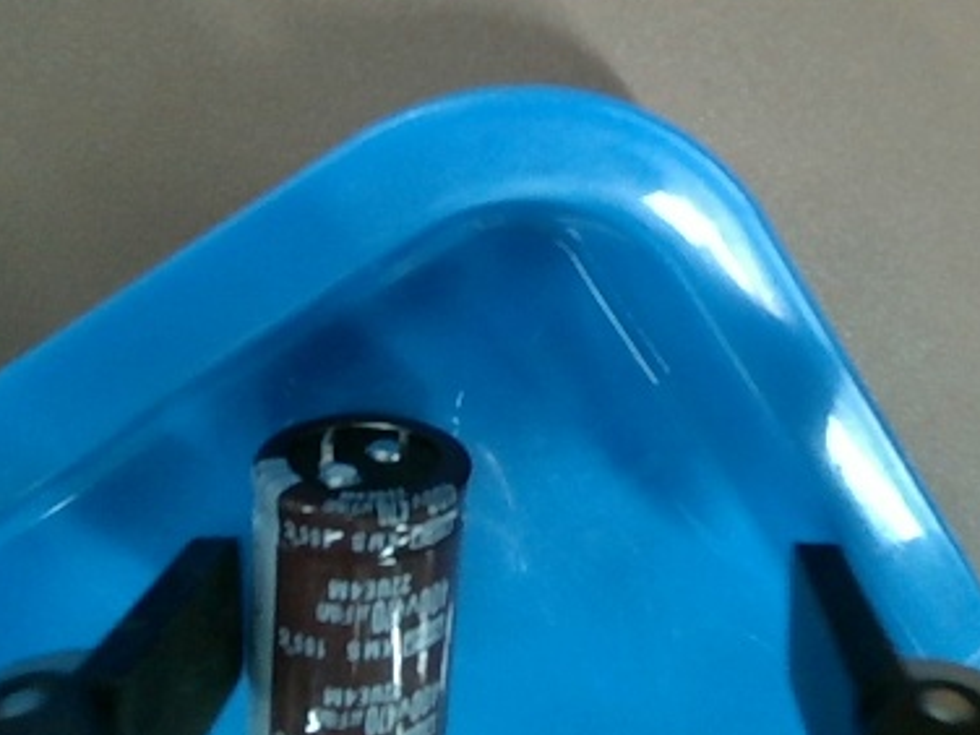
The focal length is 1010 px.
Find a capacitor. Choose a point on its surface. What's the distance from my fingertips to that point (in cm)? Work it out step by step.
Where the fingertips would meet: pixel (515, 604), depth ≈ 16.4 cm
Capacitor: pixel (358, 611), depth ≈ 12.9 cm
Ahead = object depth − fingertip depth = 12.9 − 16.4 = -3.5 cm
Right of the fingertips ≈ -1.8 cm
Down from the fingertips ≈ -1.2 cm
Straight-line distance = √(ahead² + right² + down²) = √((-3.5)² + (-1.8)² + (-1.2)²) = 4.1 cm
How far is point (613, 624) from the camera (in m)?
0.17
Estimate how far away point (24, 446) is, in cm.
11.8
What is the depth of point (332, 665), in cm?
13.1
